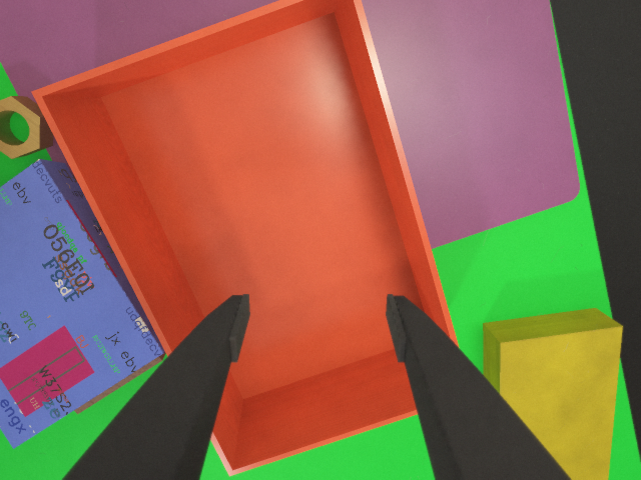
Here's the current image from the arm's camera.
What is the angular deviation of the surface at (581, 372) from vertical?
90 deg
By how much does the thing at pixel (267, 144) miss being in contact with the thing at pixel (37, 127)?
3.6 centimetres
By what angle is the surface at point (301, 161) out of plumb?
90 deg
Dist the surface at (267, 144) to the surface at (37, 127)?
16.4 centimetres
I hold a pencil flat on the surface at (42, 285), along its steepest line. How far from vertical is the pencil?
73 deg
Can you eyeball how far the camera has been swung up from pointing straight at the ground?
18 deg
